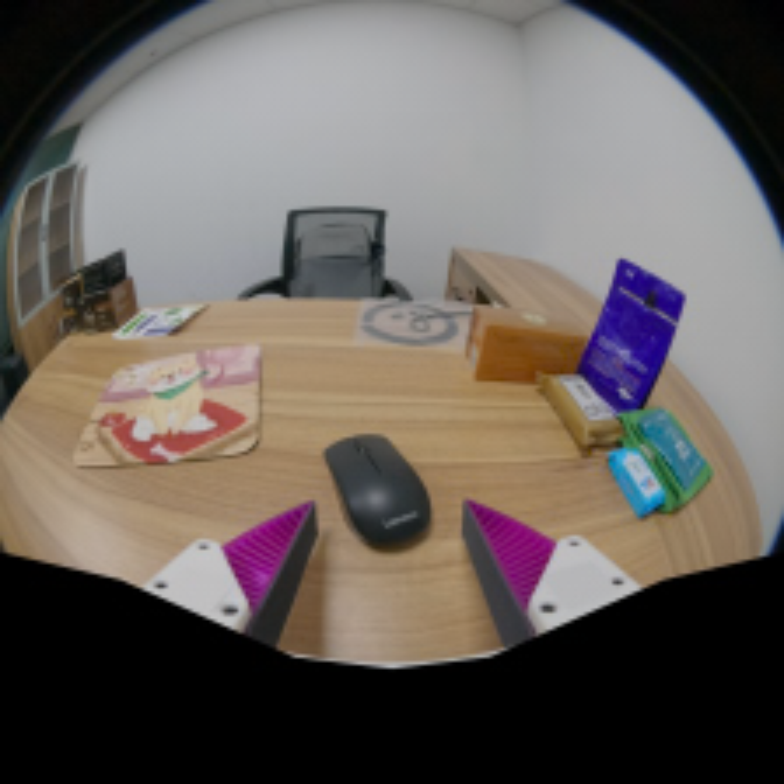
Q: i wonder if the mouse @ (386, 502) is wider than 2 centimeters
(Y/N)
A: Y.
